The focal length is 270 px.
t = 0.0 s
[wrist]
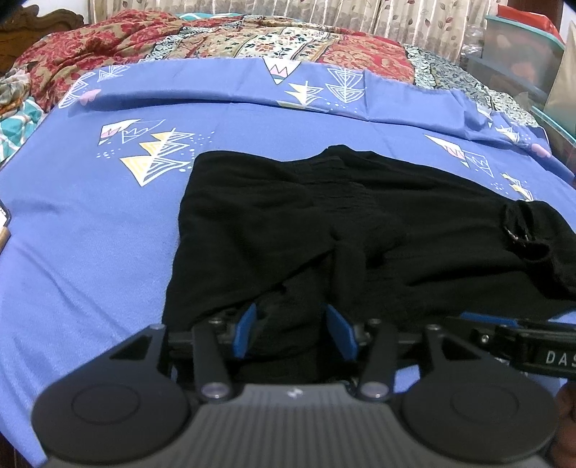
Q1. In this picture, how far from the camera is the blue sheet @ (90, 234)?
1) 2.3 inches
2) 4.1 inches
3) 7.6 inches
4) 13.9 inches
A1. 3

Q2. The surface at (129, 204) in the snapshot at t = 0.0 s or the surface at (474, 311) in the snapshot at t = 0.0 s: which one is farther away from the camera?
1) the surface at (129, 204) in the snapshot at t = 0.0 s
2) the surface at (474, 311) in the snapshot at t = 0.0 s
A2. 1

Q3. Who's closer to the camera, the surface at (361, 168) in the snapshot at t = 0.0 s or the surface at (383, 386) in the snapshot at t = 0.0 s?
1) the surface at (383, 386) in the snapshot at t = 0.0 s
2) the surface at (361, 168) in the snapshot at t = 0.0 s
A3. 1

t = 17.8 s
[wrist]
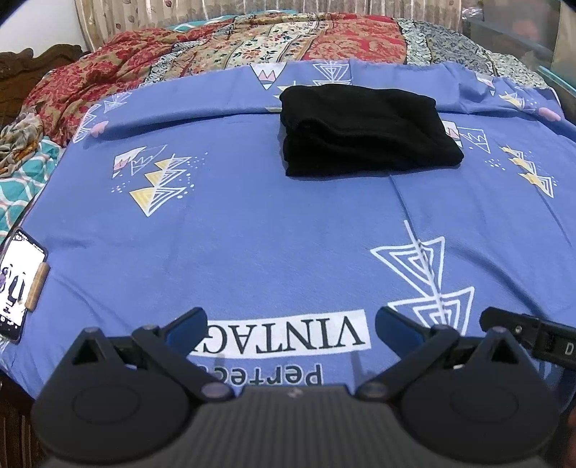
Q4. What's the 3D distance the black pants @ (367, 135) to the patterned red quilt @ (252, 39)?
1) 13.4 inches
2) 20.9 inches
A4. 2

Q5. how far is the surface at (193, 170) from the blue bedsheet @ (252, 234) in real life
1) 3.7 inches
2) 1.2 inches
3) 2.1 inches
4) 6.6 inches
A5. 4

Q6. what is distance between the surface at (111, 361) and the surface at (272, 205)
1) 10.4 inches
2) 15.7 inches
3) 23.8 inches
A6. 1

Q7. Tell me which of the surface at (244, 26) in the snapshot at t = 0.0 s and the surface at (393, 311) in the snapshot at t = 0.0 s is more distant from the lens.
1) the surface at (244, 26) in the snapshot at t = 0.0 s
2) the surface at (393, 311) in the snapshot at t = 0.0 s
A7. 1

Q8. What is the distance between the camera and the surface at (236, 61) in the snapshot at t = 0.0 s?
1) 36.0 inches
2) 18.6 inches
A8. 2

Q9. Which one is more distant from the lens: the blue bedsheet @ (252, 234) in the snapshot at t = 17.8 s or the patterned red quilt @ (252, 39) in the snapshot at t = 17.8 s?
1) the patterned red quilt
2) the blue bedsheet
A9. 1

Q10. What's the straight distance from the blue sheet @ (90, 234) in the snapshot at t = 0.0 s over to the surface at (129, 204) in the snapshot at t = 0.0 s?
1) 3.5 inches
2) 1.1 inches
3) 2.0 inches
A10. 3

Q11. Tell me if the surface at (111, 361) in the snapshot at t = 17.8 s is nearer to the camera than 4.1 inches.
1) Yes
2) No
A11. 1

